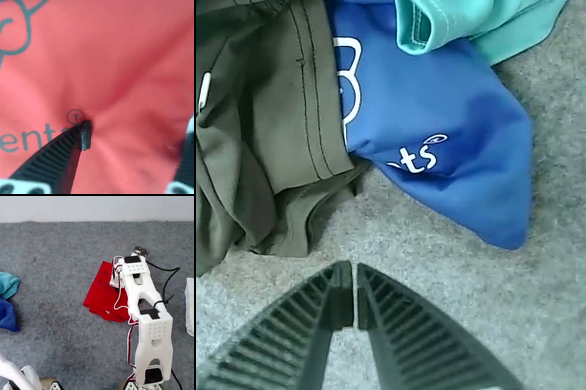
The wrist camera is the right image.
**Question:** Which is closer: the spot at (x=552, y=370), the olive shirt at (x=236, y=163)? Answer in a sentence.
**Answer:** Measured from the camera, the closer of the spot at (x=552, y=370) and the olive shirt at (x=236, y=163) is the olive shirt at (x=236, y=163).

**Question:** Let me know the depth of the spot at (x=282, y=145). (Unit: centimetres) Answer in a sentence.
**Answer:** From the viewpoint of this photo, the spot at (x=282, y=145) is 21.4 centimetres away.

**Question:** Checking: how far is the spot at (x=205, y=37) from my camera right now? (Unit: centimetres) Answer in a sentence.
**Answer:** From where the picture was taken, the spot at (x=205, y=37) is about 19.5 centimetres away.

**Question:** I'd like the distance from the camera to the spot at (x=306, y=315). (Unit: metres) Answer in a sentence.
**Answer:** The camera sees the spot at (x=306, y=315) at a depth of 0.108 metres.

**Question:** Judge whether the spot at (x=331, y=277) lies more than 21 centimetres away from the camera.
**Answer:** No

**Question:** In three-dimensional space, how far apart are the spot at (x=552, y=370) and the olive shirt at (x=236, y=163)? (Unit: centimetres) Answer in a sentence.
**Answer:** The real-world distance between the spot at (x=552, y=370) and the olive shirt at (x=236, y=163) is approximately 19.8 centimetres.

